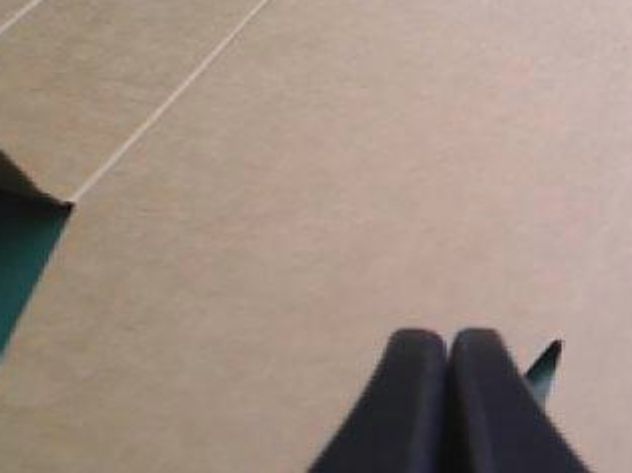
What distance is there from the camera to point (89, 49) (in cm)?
43.3

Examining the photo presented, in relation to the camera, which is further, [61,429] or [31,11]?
[31,11]

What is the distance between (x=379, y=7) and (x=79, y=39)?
0.427 ft

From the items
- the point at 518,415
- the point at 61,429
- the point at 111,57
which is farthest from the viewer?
the point at 111,57

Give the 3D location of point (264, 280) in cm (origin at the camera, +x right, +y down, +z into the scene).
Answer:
(-1.7, 1.4, 33.6)

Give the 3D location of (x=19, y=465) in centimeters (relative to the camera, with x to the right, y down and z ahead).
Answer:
(-8.1, 6.3, 29.9)

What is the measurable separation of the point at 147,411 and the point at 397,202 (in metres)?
0.110

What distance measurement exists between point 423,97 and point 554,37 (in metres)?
0.074

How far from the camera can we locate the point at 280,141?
38.4cm

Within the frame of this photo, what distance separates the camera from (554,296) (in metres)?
0.319

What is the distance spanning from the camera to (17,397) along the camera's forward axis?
31.5 cm

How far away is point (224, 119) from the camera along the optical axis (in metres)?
0.393

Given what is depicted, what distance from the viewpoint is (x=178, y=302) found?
334 millimetres

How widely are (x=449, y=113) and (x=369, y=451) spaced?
0.306 m

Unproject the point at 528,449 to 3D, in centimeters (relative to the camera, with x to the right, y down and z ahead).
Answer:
(1.9, 1.9, 9.0)

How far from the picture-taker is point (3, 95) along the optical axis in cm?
41.8

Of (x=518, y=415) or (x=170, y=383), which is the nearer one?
(x=518, y=415)

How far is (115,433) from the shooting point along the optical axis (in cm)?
30.2

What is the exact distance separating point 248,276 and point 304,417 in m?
0.059

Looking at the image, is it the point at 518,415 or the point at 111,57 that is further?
the point at 111,57

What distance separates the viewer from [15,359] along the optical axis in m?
0.325

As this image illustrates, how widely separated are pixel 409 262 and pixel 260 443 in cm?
7.9

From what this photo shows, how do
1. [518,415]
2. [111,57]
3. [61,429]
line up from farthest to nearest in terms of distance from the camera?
[111,57] → [61,429] → [518,415]
